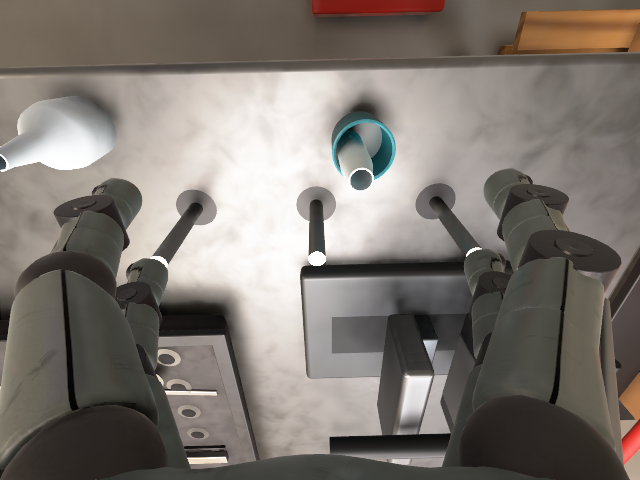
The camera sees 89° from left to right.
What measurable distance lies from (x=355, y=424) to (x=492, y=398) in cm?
88.7

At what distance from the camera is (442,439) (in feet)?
1.405

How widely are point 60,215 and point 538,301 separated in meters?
0.123

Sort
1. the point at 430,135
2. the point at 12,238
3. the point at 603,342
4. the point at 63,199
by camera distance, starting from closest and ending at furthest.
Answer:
the point at 603,342
the point at 430,135
the point at 63,199
the point at 12,238

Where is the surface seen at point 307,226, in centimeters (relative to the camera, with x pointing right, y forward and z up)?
(-2.0, 51.2, 2.1)

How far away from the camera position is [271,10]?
984 mm

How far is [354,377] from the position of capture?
0.659 m

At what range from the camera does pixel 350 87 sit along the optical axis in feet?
1.336

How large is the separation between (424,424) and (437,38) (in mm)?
1134

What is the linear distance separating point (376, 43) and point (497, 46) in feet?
1.287

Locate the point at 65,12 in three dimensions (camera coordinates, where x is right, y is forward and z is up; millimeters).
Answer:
(-769, 978, 688)

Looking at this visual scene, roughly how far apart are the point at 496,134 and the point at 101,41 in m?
1.194

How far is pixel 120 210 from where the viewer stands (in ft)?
0.357

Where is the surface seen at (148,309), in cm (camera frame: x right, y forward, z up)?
(-6.2, 11.7, -2.5)

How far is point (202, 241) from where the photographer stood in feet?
1.715

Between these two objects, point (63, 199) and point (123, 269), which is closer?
point (63, 199)

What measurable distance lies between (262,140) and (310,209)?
0.375ft

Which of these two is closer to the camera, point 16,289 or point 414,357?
point 16,289

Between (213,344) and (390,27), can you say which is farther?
(390,27)

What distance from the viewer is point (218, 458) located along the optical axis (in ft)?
2.404

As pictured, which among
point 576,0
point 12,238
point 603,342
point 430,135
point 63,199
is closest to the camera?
point 603,342

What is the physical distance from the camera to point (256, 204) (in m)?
0.490

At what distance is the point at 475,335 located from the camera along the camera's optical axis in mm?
108
